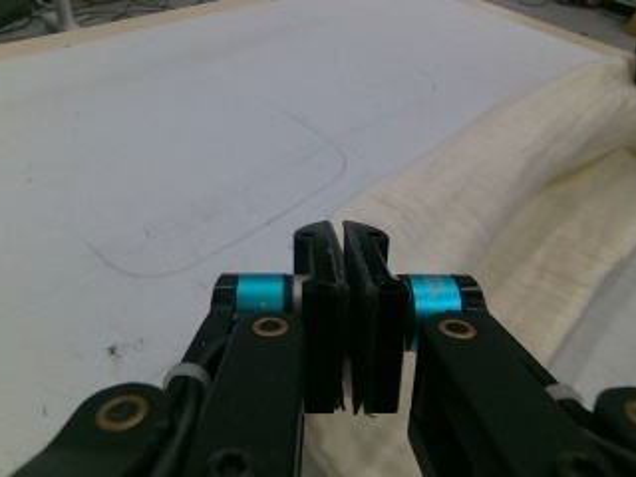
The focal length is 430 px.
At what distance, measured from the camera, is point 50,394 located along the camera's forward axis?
138mm

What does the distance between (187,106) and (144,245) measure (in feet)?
0.39

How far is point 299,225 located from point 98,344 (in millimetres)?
101

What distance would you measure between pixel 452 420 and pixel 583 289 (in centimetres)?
17.4

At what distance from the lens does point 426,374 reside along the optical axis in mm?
74

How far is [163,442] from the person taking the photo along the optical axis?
5.2 cm

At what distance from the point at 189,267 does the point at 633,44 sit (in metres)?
3.10

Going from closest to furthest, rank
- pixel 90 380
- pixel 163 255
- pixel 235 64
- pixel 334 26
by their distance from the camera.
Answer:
pixel 90 380, pixel 163 255, pixel 235 64, pixel 334 26

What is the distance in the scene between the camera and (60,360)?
0.15 metres

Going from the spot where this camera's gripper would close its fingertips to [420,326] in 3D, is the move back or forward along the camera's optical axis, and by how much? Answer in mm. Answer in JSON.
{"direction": "back", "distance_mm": 31}

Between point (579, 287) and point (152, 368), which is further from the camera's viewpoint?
point (579, 287)

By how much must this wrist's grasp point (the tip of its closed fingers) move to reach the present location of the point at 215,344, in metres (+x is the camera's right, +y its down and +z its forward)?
(-0.021, 0.011, -0.041)

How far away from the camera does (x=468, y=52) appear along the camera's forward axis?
386 millimetres

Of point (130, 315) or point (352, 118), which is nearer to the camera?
point (130, 315)

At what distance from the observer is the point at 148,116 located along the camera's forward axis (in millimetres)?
256

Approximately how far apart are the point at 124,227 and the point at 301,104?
0.15 m

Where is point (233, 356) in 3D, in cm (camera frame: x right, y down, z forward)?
(-1.2, 1.7, 6.3)

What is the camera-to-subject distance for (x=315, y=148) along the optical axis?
10.02 inches

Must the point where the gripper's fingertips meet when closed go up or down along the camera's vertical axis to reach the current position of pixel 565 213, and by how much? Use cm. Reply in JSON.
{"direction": "up", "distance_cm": 2.1}

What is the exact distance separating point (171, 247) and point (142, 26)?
0.25 m

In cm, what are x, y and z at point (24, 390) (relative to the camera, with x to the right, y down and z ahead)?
(-9.8, 5.1, 13.8)

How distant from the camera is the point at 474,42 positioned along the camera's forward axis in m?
0.41

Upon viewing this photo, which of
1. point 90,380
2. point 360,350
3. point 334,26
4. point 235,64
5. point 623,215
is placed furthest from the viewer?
point 334,26

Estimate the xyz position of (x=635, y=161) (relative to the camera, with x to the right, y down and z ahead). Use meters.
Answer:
(0.203, -0.049, 0.287)

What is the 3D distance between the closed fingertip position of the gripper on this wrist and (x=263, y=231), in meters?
0.09

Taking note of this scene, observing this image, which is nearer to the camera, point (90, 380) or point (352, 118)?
point (90, 380)

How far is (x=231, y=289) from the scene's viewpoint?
8.4 centimetres
